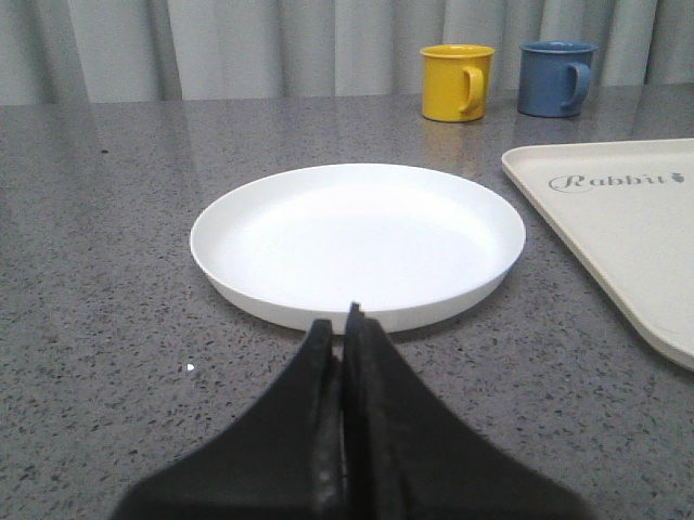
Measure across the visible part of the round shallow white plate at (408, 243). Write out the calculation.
Real size ≈ 16.9 cm
Edge pixels: (193, 254), (524, 241)
Size in pixels = √((524 − 193)² + (254 − 241)²) = 331 px
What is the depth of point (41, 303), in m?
0.271
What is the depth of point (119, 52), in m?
0.659
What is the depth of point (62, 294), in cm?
27.9
